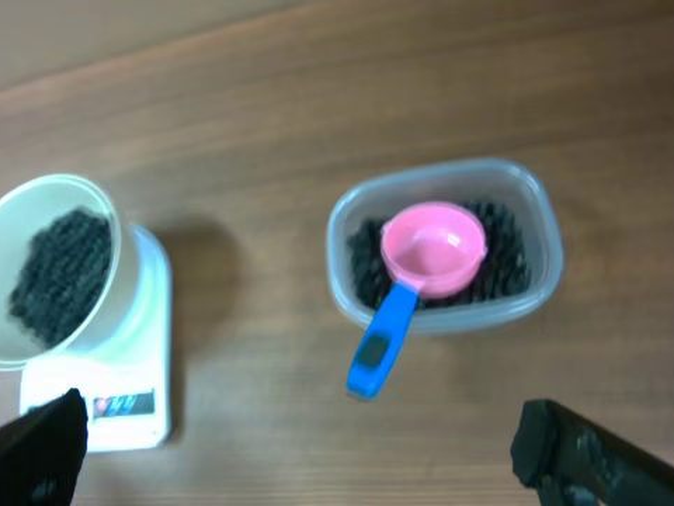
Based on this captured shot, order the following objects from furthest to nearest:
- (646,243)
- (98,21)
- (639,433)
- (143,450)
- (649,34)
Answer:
1. (98,21)
2. (649,34)
3. (143,450)
4. (646,243)
5. (639,433)

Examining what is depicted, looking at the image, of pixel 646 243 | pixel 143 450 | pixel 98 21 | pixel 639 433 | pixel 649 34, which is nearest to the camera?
pixel 639 433

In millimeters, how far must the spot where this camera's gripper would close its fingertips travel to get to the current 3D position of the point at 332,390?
303

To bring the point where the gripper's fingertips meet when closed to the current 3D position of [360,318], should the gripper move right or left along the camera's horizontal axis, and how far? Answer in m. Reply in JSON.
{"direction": "right", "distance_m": 0.022}

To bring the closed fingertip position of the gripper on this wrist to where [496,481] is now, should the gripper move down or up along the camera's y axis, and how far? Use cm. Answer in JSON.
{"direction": "down", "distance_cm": 13.4}

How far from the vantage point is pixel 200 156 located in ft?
1.626

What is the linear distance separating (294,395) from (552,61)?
1.299 ft

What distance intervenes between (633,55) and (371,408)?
39.8 cm

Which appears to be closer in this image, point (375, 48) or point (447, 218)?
point (447, 218)

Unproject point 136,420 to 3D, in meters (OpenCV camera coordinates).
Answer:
(-0.178, 0.149, 0.392)

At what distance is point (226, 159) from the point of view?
0.487 metres

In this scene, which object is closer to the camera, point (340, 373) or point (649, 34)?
point (340, 373)

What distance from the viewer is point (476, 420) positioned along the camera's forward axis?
1.176ft

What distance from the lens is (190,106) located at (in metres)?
0.523

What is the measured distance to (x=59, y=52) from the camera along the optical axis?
567 mm

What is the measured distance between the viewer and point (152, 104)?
536mm

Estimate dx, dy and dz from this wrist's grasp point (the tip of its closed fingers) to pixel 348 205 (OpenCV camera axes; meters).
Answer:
(0.015, -0.072, 0.265)

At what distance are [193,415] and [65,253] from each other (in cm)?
19.6

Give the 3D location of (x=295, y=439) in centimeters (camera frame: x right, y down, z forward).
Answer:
(-3.5, 15.6, 37.9)

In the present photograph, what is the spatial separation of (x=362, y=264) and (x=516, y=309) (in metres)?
0.116

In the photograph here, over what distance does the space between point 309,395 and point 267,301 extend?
94mm

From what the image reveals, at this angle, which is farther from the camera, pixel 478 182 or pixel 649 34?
pixel 649 34

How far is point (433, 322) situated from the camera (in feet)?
1.052

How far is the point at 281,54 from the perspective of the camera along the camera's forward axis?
1.705ft

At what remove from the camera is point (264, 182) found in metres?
0.467

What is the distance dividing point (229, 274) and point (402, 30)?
32.1cm

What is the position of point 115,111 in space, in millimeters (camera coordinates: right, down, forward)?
(-274, -175, 545)
